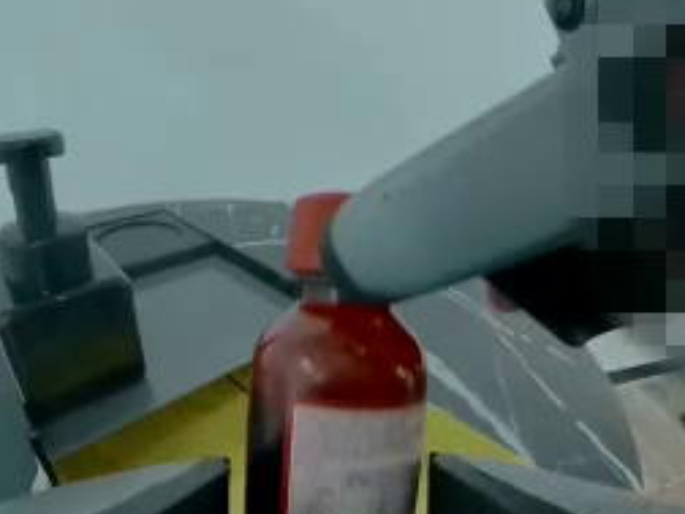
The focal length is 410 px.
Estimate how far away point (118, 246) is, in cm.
34.3
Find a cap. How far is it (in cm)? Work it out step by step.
Position in the image: (313, 210)
Opposite edges: (295, 273), (324, 194)
Size in the image = sqrt((324 - 295)**2 + (273 - 194)**2) = 84 px
Real size ~ 2.0 cm
Depth = focal length * real size / size in the image = 410 * 2.0 / 84 = 9.8 cm
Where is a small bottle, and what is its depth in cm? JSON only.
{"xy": [335, 390], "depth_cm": 9.9}
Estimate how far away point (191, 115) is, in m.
0.70
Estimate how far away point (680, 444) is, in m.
1.02
